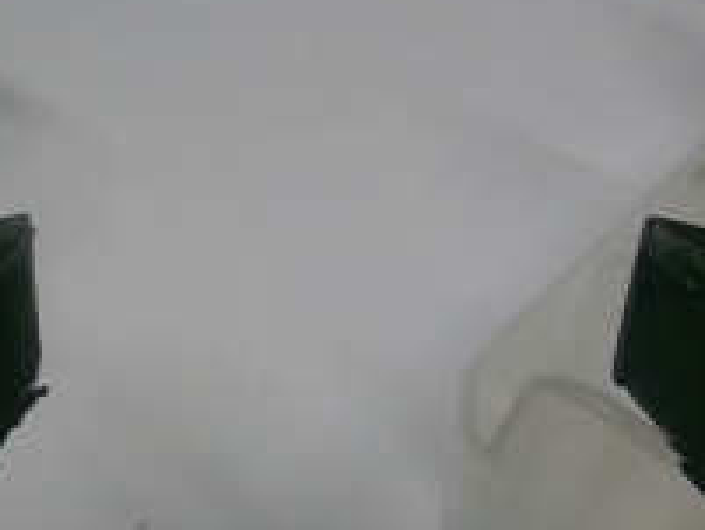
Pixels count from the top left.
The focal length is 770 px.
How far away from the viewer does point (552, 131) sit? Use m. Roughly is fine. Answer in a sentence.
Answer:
The distance from the camera to point (552, 131) is 0.33 metres.
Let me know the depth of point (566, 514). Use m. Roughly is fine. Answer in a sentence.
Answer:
The distance between the lens and point (566, 514) is 0.14 metres.
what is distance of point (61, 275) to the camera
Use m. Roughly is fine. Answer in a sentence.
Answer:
Measured from the camera, point (61, 275) is 0.25 metres away.
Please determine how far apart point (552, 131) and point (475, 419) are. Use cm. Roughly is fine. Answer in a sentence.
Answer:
As the crow flies, point (552, 131) to point (475, 419) is 20 centimetres.
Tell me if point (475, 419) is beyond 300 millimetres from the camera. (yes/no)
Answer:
no
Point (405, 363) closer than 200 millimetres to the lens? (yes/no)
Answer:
no
